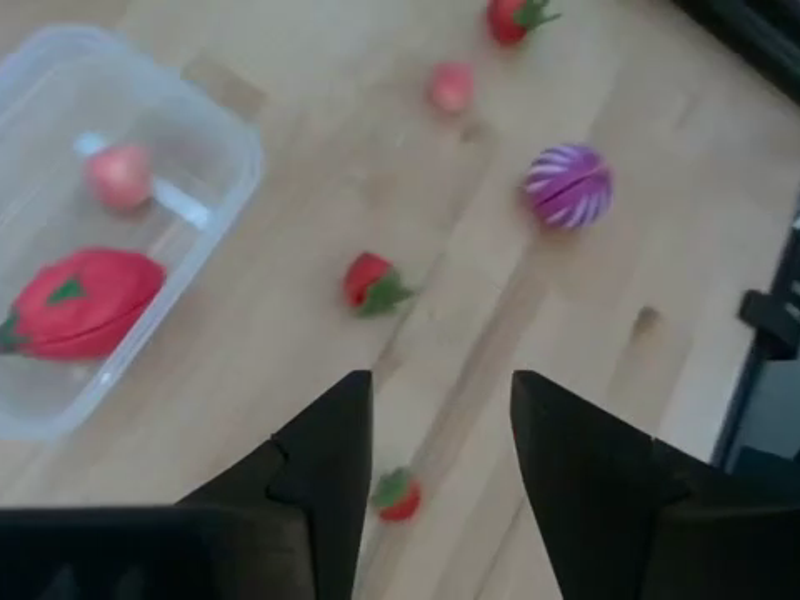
1. Which is farther away in this picture, the tiny red fruit located at [394, 494] or the red toy located at [79, 304]? Use a full sentence.
Depth comparison of the tiny red fruit located at [394, 494] and the red toy located at [79, 304]: the farther is the tiny red fruit.
2. Give me the width of the red toy located at [79, 304], please. Roughly is fine. Use a full sentence.
For the red toy located at [79, 304], the width is 0.05 metres.
